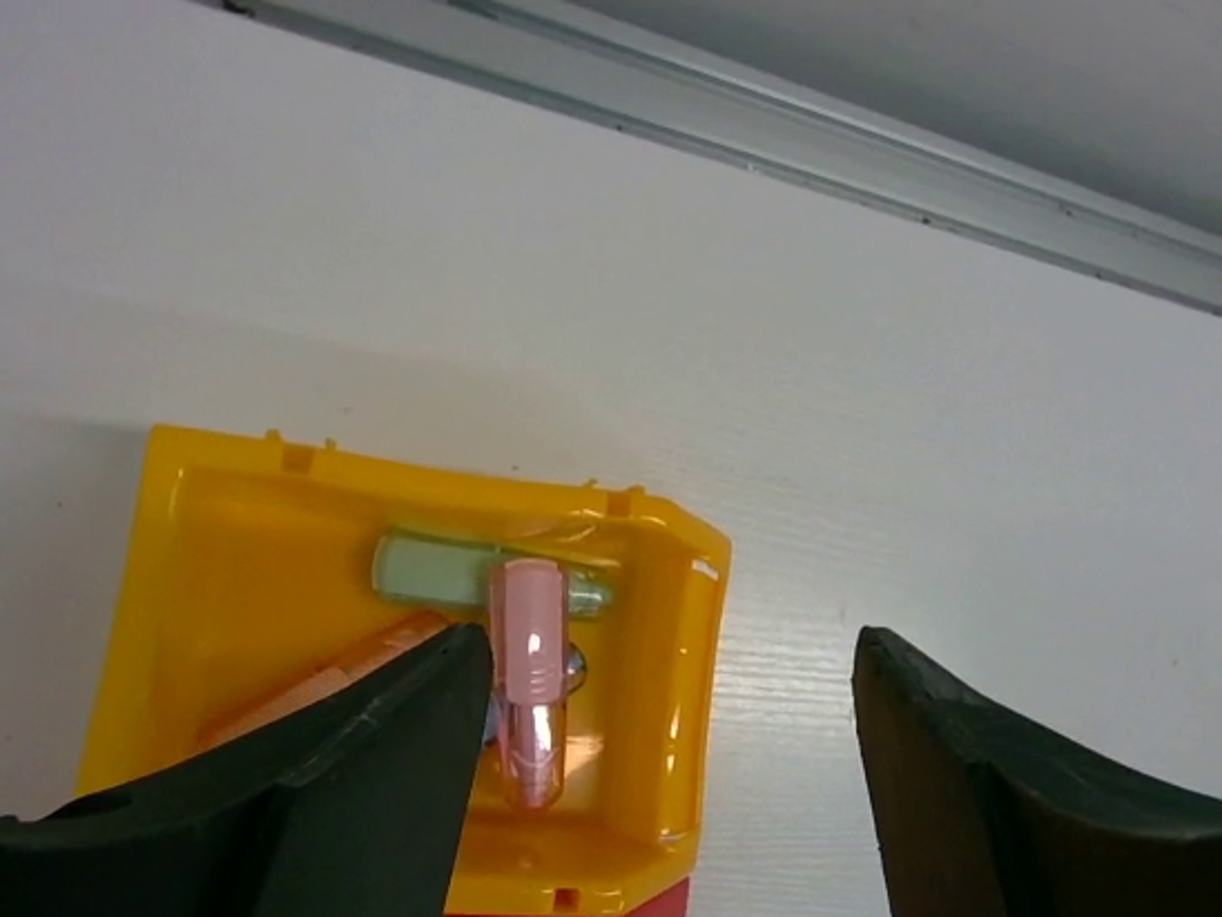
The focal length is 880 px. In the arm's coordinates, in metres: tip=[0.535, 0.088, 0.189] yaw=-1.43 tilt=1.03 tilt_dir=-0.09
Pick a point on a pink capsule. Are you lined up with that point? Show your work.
Pink capsule: at (525, 601)
Spot straight below the gripper: (521, 634)
Error right in the picture: about 0.001 m
Error up in the picture: about 0.011 m
Picture right, in the arm's axes = (cos(yaw), sin(yaw)) = (cos(-1.43), sin(-1.43)) = (0.140, -0.990)
Picture up, in the arm's axes = (-sin(yaw), cos(yaw)) = (0.990, 0.140)
Move = error right * picture right + error up * picture up = 0.001 * (0.140, -0.990) + 0.011 * (0.990, 0.140) = (0.011, 0.001) m
New position = tip + move = (0.535, 0.088) + (0.011, 0.001) = (0.546, 0.089) m
Length of the move = sqrt(0.011^2 + 0.001^2) = 0.011 m
Lined up (within 0.02 m)? 0.011 < 0.02, so yes
